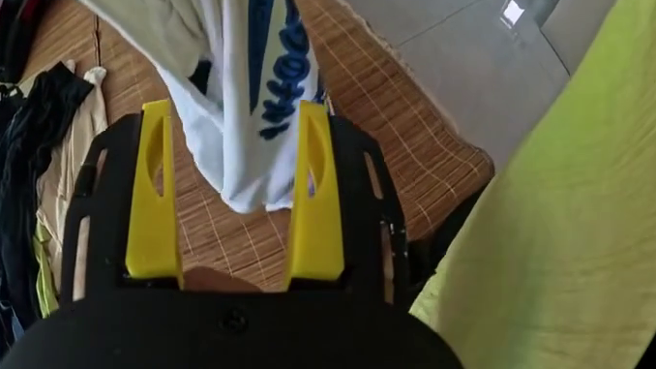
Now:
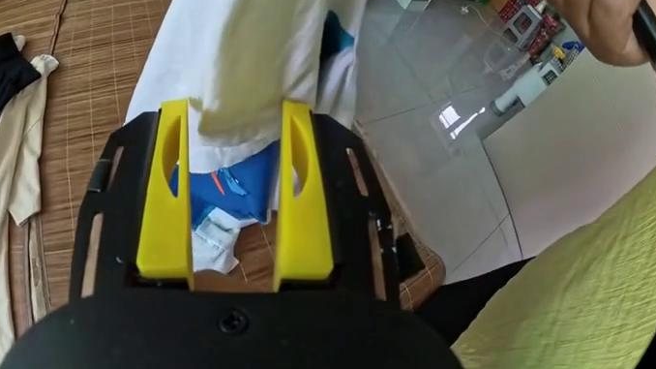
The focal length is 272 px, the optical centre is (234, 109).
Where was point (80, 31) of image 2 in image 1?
[116, 38]
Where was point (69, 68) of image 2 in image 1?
[116, 71]
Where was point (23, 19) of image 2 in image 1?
[68, 46]
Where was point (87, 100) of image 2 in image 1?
[136, 91]
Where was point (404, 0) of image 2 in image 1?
out of view
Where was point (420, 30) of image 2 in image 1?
out of view
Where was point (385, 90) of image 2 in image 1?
out of view
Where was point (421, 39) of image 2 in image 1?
out of view
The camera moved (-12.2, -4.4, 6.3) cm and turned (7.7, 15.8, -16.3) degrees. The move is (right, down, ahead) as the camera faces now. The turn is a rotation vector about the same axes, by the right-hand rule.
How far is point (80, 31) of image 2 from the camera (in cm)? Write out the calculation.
Match in image 1: (116, 38)
Lens distortion: too large to triangulate
Estimated depth ≈ 82.9 cm
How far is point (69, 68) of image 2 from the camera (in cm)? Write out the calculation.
Match in image 1: (116, 71)
Lens distortion: too large to triangulate
Estimated depth ≈ 73.5 cm
